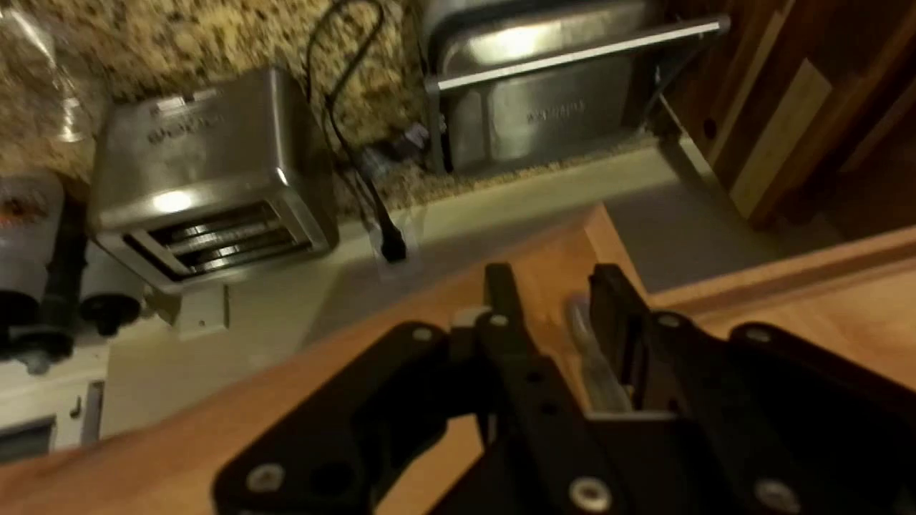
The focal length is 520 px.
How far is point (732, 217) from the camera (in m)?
0.786
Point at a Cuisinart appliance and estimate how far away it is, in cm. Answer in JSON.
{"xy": [211, 199], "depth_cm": 58.9}
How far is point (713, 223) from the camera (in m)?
0.784
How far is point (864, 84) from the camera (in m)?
0.498
